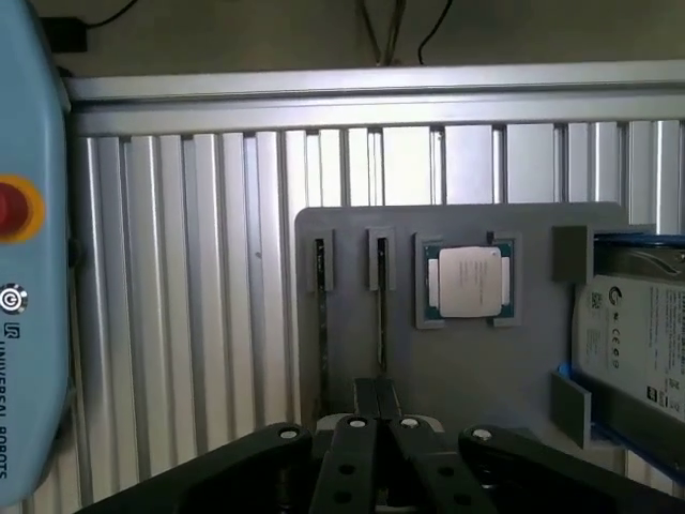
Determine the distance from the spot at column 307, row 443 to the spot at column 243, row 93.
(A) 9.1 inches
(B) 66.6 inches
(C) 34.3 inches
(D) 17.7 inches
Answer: (A)
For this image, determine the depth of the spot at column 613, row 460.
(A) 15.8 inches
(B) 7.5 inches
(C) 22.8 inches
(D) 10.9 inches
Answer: (D)
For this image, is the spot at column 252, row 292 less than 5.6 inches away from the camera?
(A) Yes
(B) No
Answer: (B)
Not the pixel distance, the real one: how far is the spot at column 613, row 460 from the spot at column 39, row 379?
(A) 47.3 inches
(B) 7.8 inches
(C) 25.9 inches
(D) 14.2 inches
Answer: (D)
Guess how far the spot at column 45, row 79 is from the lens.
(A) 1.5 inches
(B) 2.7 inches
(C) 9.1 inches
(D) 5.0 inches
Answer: (C)
